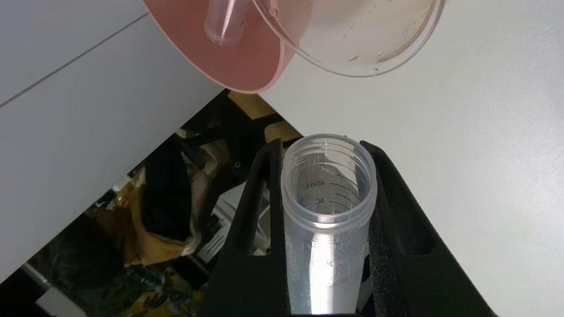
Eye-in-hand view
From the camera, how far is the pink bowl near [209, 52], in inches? 11.3 inches
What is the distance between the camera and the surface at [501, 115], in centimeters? 21.9 centimeters
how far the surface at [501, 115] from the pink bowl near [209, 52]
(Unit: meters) 0.227 meters
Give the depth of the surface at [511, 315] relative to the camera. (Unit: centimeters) 38.1 centimeters
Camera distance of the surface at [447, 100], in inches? 9.4 inches
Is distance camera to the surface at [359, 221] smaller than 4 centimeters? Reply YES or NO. NO
